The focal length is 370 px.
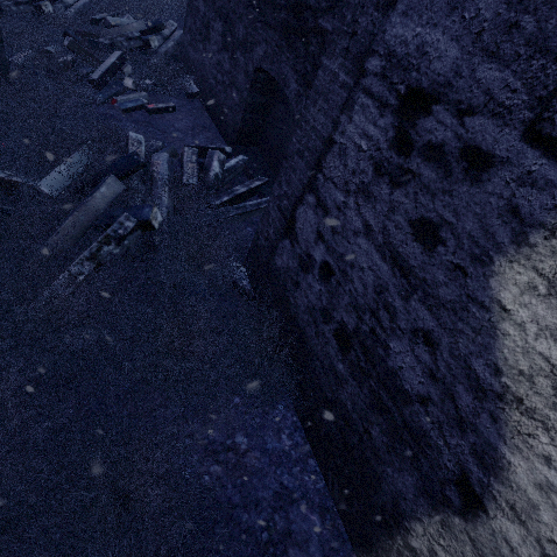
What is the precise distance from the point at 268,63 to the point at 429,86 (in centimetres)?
336

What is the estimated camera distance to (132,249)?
129 inches

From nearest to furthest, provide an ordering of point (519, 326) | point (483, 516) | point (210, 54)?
point (519, 326) < point (483, 516) < point (210, 54)

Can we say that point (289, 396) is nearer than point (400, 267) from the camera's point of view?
No

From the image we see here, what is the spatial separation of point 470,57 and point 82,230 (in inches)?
124

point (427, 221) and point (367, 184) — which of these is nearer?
point (427, 221)

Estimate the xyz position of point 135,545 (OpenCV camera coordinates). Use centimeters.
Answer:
(-77, 142, 210)

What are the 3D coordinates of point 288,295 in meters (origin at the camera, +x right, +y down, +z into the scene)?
(0.08, 0.13, 3.22)

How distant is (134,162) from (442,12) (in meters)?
3.08

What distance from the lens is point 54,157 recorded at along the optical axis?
3.79 metres

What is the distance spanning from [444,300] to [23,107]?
485cm

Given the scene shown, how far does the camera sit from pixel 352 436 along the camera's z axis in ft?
8.70

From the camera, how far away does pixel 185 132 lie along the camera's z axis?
5802 millimetres

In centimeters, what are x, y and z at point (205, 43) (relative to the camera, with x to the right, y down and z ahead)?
(-129, -415, 618)

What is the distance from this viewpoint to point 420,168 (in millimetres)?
1943

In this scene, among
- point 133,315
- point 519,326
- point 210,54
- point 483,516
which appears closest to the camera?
point 519,326

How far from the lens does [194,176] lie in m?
4.41

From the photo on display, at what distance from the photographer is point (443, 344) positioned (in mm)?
1949

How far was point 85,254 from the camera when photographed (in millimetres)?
3015

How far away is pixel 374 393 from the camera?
242 cm

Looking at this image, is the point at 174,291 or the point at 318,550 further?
the point at 174,291

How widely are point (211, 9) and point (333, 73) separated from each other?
481 centimetres

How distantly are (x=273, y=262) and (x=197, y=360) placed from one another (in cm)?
107
